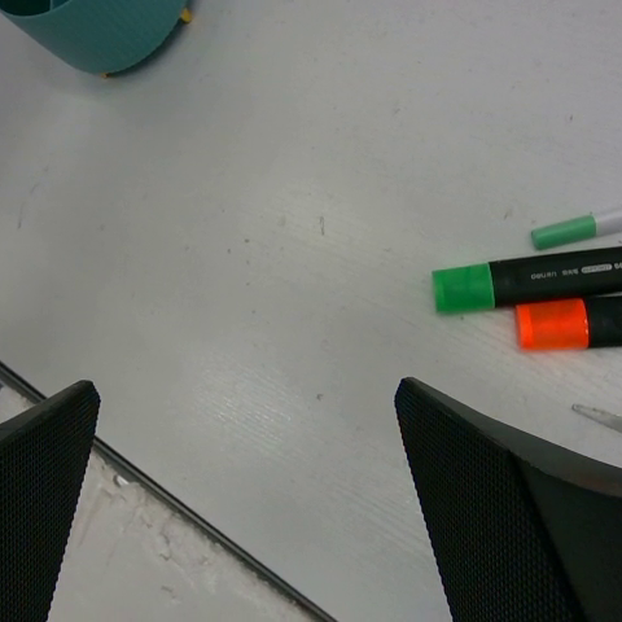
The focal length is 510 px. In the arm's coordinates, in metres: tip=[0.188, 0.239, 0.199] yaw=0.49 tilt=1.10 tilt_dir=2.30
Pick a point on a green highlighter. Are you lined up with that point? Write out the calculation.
Green highlighter: at (537, 280)
Spot straight below the gripper: (374, 394)
Offset right in the picture ~ 0.094 m
Offset up in the picture ~ 0.061 m
Picture right, in the arm's axes = (cos(yaw), sin(yaw)) = (cos(0.49), sin(0.49)) = (0.882, 0.471)
Picture up, in the arm's axes = (-sin(yaw), cos(yaw)) = (-0.471, 0.882)
Move = offset right * picture right + offset up * picture up = 0.094 * (0.882, 0.471) + 0.061 * (-0.471, 0.882) = (0.054, 0.098) m
Goal = tip + move = (0.188, 0.239) + (0.054, 0.098) = (0.242, 0.337) m
Distance to move = sqrt(0.054**2 + 0.098**2) = 0.112 m
Lined up (within 0.02 m)? 0.112 >= 0.02, so no
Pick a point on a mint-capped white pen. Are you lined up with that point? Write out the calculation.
Mint-capped white pen: at (594, 226)
Spot straight below the gripper: (374, 394)
Offset right in the picture ~ 0.125 m
Offset up in the picture ~ 0.091 m
Picture right, in the arm's axes = (cos(yaw), sin(yaw)) = (cos(0.49), sin(0.49)) = (0.882, 0.471)
Picture up, in the arm's axes = (-sin(yaw), cos(yaw)) = (-0.471, 0.882)
Move = offset right * picture right + offset up * picture up = 0.125 * (0.882, 0.471) + 0.091 * (-0.471, 0.882) = (0.067, 0.139) m
Goal = tip + move = (0.188, 0.239) + (0.067, 0.139) = (0.255, 0.378) m
Distance to move = sqrt(0.067**2 + 0.139**2) = 0.154 m
Lined up (within 0.02 m)? 0.154 >= 0.02, so no
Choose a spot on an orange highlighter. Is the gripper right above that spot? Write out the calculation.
Orange highlighter: at (588, 322)
Spot straight below the gripper: (374, 394)
Offset right in the picture ~ 0.116 m
Offset up in the picture ~ 0.037 m
Picture right, in the arm's axes = (cos(yaw), sin(yaw)) = (cos(0.49), sin(0.49)) = (0.882, 0.471)
Picture up, in the arm's axes = (-sin(yaw), cos(yaw)) = (-0.471, 0.882)
Move = offset right * picture right + offset up * picture up = 0.116 * (0.882, 0.471) + 0.037 * (-0.471, 0.882) = (0.085, 0.087) m
Goal = tip + move = (0.188, 0.239) + (0.085, 0.087) = (0.273, 0.326) m
Distance to move = sqrt(0.085**2 + 0.087**2) = 0.122 m
Lined up (within 0.02 m)? 0.122 >= 0.02, so no
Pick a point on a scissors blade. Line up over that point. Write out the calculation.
Scissors blade: at (612, 421)
Spot straight below the gripper: (374, 394)
Offset right in the picture ~ 0.124 m
Offset up in the picture ~ -0.015 m
Picture right, in the arm's axes = (cos(yaw), sin(yaw)) = (cos(0.49), sin(0.49)) = (0.882, 0.471)
Picture up, in the arm's axes = (-sin(yaw), cos(yaw)) = (-0.471, 0.882)
Move = offset right * picture right + offset up * picture up = 0.124 * (0.882, 0.471) + (-0.015) * (-0.471, 0.882) = (0.116, 0.045) m
Goal = tip + move = (0.188, 0.239) + (0.116, 0.045) = (0.304, 0.284) m
Distance to move = sqrt(0.116**2 + 0.045**2) = 0.124 m
Lined up before moving (within 0.02 m)? 0.124 >= 0.02, so no
